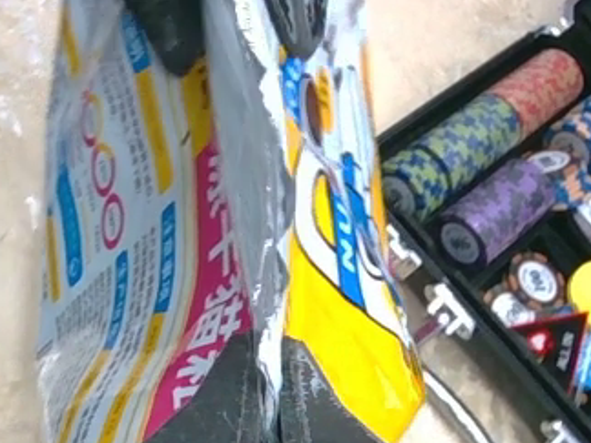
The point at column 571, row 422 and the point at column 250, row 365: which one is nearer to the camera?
The point at column 250, row 365.
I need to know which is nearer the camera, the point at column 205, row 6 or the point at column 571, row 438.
The point at column 205, row 6.
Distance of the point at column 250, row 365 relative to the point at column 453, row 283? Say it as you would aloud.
Thirty-two centimetres.
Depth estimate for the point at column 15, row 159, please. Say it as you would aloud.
Forty-three centimetres.
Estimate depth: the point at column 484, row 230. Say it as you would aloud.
Forty-four centimetres.
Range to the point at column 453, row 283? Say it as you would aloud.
Forty-three centimetres.
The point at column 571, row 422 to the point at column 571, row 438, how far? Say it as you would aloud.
One centimetre.
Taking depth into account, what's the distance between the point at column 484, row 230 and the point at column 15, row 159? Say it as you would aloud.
Twenty-six centimetres.
